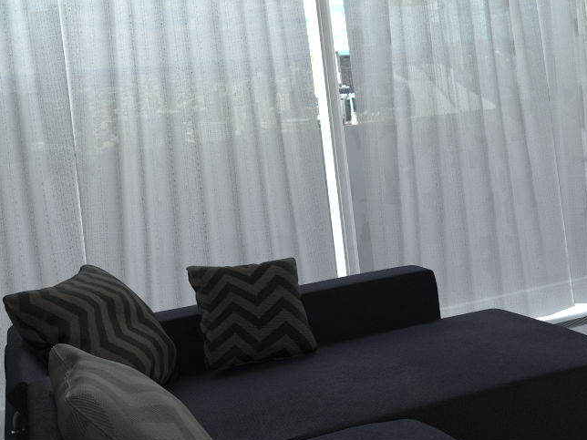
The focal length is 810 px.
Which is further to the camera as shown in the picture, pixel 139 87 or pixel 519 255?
pixel 519 255

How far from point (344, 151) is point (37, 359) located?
194 centimetres

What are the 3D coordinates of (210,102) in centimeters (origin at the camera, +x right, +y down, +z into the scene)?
(-38, -53, 365)

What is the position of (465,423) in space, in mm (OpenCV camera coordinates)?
(501, 585, 2417)

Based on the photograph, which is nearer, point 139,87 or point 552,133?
point 139,87

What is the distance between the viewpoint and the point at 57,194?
3.43 metres

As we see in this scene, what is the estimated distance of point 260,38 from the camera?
366 cm

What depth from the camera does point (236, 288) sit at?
116 inches

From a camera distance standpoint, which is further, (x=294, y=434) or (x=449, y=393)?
(x=449, y=393)

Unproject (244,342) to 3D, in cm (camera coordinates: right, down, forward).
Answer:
(-16, 42, 285)

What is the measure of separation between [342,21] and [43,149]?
157 centimetres

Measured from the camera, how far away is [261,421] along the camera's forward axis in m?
2.37

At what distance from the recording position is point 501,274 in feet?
13.4

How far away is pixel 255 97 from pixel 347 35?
54 cm

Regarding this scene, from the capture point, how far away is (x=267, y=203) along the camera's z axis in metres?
3.73

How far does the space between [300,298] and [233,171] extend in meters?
0.82

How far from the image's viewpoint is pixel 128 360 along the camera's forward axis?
8.21 ft

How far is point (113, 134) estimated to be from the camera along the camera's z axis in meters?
3.44

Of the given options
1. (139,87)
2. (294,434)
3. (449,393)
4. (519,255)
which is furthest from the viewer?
(519,255)

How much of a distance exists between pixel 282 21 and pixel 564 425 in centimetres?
212

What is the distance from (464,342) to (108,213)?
1608 millimetres

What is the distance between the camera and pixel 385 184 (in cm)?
388

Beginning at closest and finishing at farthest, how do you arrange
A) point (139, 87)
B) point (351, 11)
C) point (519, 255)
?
point (139, 87)
point (351, 11)
point (519, 255)
